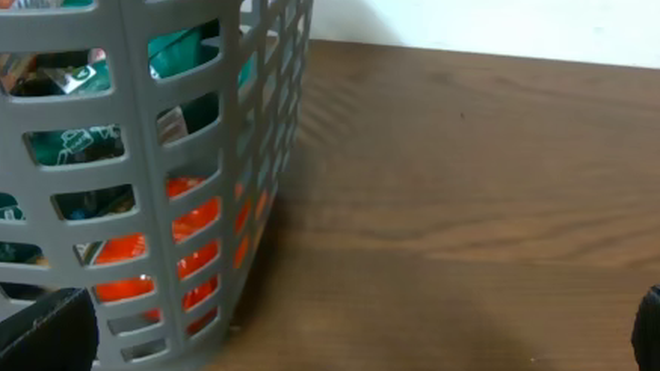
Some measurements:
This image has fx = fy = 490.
Camera-to-spot at (533, 196) range in cm? Tell me briefly.
Roughly 38.5 centimetres from the viewpoint.

Measured from the camera, is the spot at (619, 187) farther than the spot at (198, 92)? Reply YES or NO.
YES

In three-dimensional space, how far apart are the spot at (619, 187) and the spot at (630, 45) in cm? Tell me briefly.
Approximately 28.5 centimetres.

From where this photo was taken, how far away is the spot at (619, 207) in cm? Tell me briefly.
Depth: 37.8 centimetres.

From where the camera is, is the spot at (552, 29) the more distant one compared to the spot at (644, 222)? Reply YES or NO.
YES

